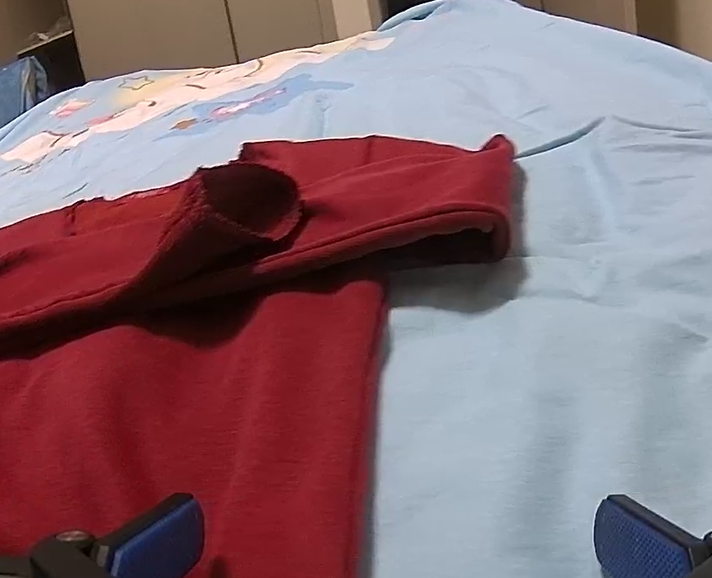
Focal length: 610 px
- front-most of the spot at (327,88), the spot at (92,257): the spot at (92,257)
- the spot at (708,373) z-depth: 7.0 inches
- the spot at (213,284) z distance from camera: 10.5 inches
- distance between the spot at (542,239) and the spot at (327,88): 21.5 inches
